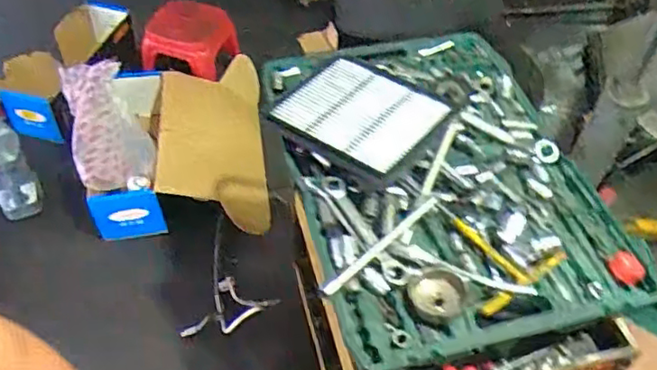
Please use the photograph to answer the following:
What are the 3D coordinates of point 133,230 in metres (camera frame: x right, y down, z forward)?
(-0.602, 0.140, 1.916)

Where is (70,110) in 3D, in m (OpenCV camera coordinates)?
(-0.867, -0.251, 2.093)

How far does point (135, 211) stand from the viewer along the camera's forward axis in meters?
1.867

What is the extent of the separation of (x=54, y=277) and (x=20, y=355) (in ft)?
5.239

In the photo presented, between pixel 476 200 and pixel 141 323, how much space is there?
1250 mm

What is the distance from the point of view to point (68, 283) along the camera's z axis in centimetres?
192.7

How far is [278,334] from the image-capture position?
171.3cm

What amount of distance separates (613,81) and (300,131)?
1.105 meters

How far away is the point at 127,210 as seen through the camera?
6.138 feet

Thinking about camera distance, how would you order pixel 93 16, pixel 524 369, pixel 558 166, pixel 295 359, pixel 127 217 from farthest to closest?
1. pixel 93 16
2. pixel 127 217
3. pixel 295 359
4. pixel 558 166
5. pixel 524 369

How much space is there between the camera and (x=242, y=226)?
1883mm

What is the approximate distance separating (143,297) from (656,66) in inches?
79.27

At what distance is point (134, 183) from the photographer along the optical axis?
6.008ft

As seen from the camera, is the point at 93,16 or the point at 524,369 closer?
the point at 524,369

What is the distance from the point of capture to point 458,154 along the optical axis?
105.3 centimetres

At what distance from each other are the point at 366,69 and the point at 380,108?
0.390 ft

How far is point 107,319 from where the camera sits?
1.878 meters

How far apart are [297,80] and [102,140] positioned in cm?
97.7

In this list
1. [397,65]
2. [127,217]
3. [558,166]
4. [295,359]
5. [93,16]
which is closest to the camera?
[558,166]

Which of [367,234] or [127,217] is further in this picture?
[127,217]

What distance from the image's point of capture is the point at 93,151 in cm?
189.8

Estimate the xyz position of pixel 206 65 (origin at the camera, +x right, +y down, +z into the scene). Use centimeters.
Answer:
(-45.9, -44.9, 233.1)

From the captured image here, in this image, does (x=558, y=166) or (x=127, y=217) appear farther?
(x=127, y=217)
